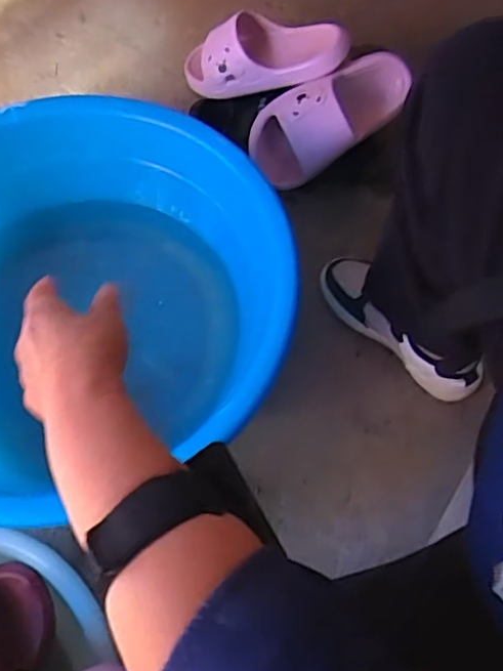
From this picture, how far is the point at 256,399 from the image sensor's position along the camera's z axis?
55.2 centimetres

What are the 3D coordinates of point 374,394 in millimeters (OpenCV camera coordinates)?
(144, 67, 752)

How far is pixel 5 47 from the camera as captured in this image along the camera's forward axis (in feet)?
3.089

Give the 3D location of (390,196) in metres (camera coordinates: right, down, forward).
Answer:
(0.197, -0.198, 0.867)

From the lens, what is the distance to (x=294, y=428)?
0.734 meters

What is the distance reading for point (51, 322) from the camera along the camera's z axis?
1.148ft

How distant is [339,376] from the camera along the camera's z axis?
75.6 cm

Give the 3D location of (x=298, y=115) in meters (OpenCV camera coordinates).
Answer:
(0.060, -0.280, 0.763)

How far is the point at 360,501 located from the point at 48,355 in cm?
46.7

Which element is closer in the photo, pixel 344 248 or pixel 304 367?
pixel 304 367

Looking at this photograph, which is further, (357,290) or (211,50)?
(211,50)

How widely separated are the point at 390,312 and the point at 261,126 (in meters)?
0.299

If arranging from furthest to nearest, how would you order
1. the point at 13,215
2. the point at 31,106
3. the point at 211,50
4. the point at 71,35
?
1. the point at 71,35
2. the point at 211,50
3. the point at 13,215
4. the point at 31,106

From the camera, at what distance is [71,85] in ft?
3.035

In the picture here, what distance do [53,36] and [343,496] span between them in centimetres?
82.9

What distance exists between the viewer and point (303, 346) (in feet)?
2.505

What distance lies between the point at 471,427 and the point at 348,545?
0.634ft

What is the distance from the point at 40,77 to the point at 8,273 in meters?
0.356

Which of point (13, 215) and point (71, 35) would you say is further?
point (71, 35)

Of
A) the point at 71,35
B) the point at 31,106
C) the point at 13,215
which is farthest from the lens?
the point at 71,35

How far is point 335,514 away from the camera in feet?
2.295

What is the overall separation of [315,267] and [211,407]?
24.6 cm

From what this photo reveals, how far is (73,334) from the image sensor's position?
33.8 centimetres
